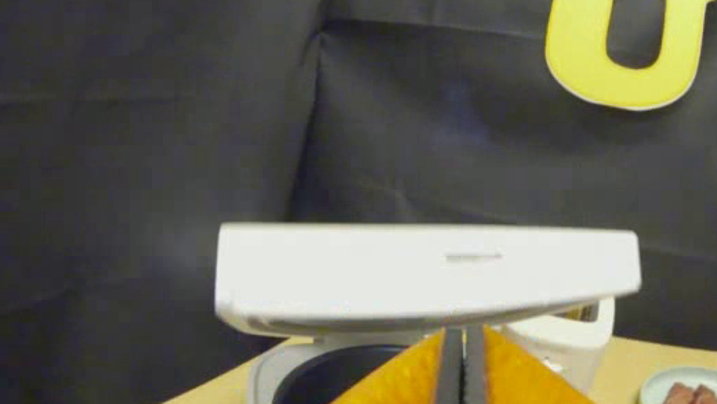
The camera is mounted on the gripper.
Tell me the distance between the camera and the spot at pixel (105, 165). Report lengths in centimeters. Round it.
=> 73 cm
Camera distance of the spot at pixel (120, 222) in centimeters? Round it.
=> 78 cm
I'd like the distance from the camera to the spot at pixel (311, 71). Report lengths in centimeters. Round it.
=> 105 cm
Is the spot at pixel (333, 371) at a shallower depth than the spot at pixel (710, 47)?
=> yes
What's the length of the vector from the spot at pixel (680, 112) to the spot at pixel (509, 127) in centimeters? Round it.
=> 34 cm
Does the camera see the spot at pixel (509, 127) from a shorter distance than the spot at pixel (680, 112)?
=> no
